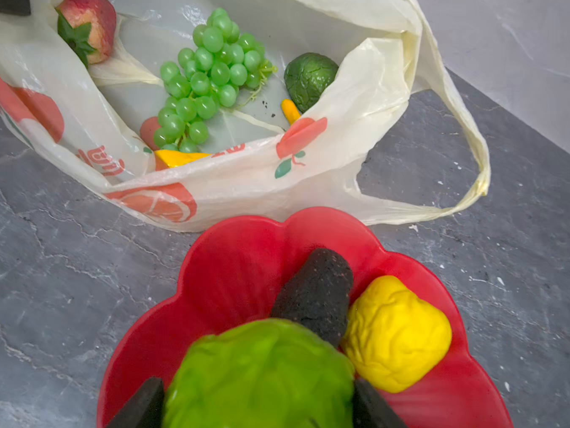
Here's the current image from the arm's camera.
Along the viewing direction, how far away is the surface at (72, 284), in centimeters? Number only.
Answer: 18.7
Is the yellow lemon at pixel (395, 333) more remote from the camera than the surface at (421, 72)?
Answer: No.
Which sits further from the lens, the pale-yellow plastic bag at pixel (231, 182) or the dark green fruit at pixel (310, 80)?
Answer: dark green fruit
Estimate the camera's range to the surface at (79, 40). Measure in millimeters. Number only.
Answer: 229
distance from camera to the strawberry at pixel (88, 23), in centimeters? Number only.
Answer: 23.1
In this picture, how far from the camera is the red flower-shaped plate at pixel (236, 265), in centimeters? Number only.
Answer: 20.7
